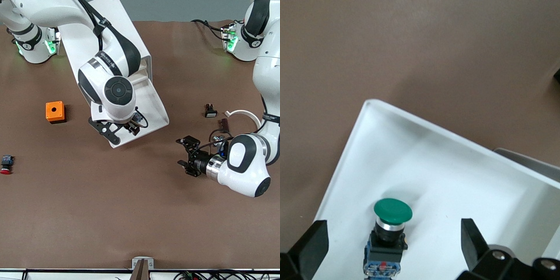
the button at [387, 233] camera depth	8.4 in.
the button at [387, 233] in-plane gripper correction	0.4 in left, 1.3 in down.
